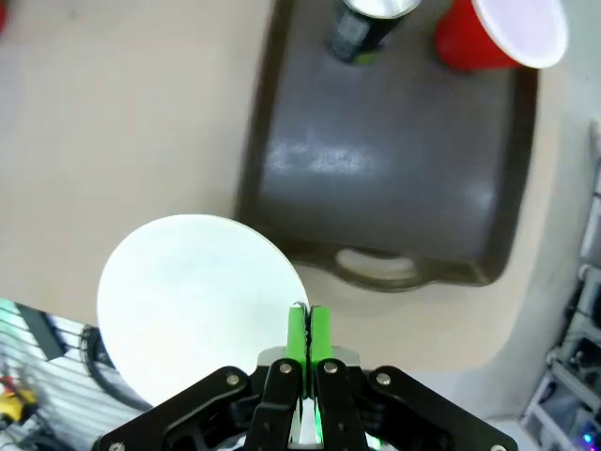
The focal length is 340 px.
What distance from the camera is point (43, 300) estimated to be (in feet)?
1.079

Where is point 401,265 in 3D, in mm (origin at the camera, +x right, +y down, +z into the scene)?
(102, 34, 337)

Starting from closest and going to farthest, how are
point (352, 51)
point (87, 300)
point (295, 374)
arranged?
point (295, 374) < point (352, 51) < point (87, 300)

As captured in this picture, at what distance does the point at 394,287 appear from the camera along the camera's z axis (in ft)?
1.014

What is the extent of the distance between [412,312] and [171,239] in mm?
286

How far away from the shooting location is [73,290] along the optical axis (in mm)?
328

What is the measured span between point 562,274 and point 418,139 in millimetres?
1678

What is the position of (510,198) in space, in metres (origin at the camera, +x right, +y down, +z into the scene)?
(0.223, -0.036, 0.316)

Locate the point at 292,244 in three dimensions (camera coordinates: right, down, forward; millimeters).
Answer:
(-8, 12, 321)

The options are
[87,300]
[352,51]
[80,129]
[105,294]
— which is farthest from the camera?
[87,300]

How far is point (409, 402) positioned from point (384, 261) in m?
0.258

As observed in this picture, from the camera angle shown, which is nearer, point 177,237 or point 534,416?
point 177,237

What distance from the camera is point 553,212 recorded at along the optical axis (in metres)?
1.307

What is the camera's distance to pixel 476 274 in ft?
1.081

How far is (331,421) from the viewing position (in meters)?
0.079

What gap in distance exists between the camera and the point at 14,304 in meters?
0.471

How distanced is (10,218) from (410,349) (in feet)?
1.665

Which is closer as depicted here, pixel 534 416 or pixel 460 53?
pixel 460 53

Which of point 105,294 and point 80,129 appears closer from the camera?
point 105,294

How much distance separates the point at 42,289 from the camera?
1.069ft

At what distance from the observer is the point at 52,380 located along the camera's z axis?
0.511 meters

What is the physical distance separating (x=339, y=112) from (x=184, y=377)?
252 mm

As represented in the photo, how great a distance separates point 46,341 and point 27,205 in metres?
0.326
